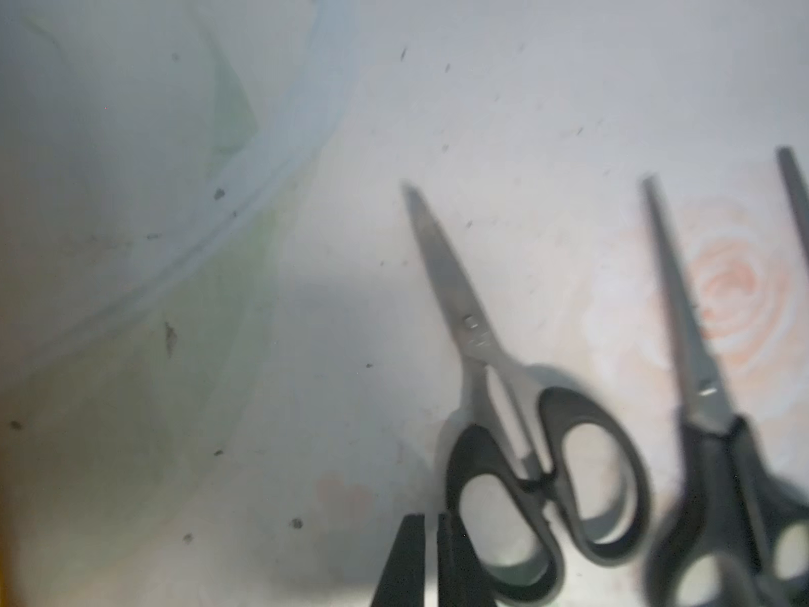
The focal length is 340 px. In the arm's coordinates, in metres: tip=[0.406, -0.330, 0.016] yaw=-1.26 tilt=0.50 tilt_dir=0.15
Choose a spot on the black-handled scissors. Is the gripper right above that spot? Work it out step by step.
Black-handled scissors: pixel (553, 409)
Where the gripper would land: (430, 510)
Offset right in the picture ≈ 0.036 m
Offset up in the picture ≈ 0.026 m
Picture right, in the arm's axes = (cos(yaw), sin(yaw)) = (cos(-1.26), sin(-1.26)) = (0.306, -0.952)
Picture up, in the arm's axes = (-sin(yaw), cos(yaw)) = (0.952, 0.306)
Move = offset right × picture right + offset up × picture up = 0.036 × (0.306, -0.952) + 0.026 × (0.952, 0.306) = (0.036, -0.026) m
New position = tip + move = (0.406, -0.330) + (0.036, -0.026) = (0.442, -0.356) m
Distance to move = √(0.036² + (-0.026)²) = 0.044 m
Lined up (within 0.02 m)? 0.044 ≥ 0.02, so no
